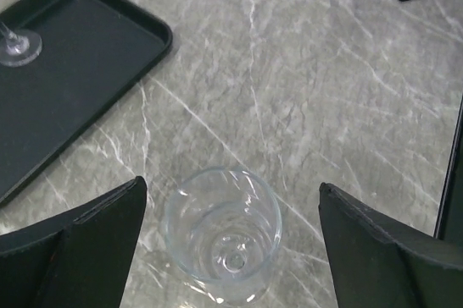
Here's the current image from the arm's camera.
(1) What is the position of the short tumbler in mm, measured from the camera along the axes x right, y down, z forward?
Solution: (-25, 74, 377)
